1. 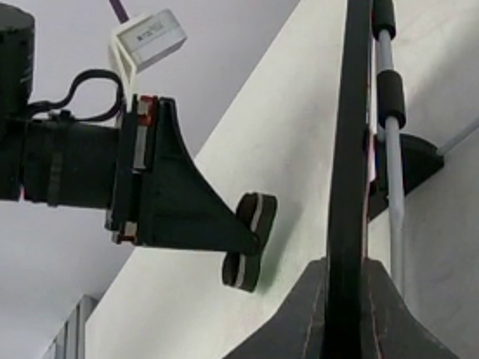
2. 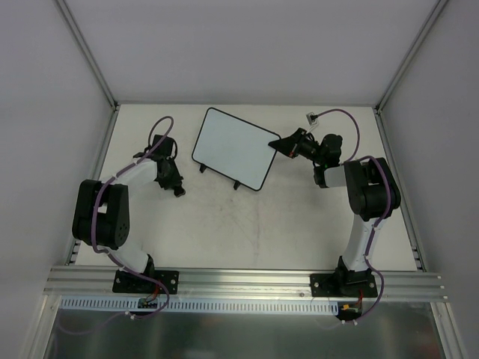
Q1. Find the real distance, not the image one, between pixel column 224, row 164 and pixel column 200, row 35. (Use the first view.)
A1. About 0.177 m.

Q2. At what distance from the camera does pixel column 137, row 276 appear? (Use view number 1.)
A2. About 0.773 m.

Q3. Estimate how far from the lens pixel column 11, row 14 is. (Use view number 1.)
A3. About 0.426 m.

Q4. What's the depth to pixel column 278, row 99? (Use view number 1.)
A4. About 0.666 m.

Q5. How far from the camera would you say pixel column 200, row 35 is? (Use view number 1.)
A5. About 0.795 m.

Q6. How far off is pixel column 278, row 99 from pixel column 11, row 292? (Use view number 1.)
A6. About 0.439 m.

